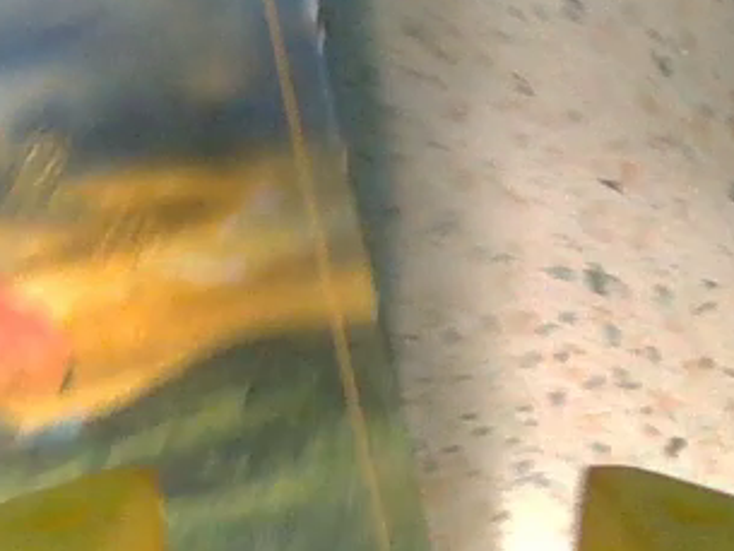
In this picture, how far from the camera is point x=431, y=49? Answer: 161 mm
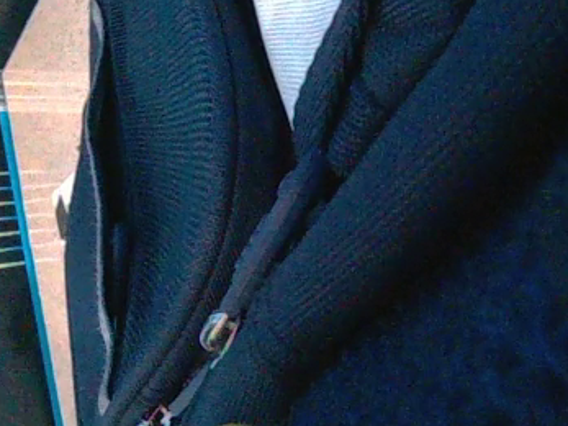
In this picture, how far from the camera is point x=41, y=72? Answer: 608 mm
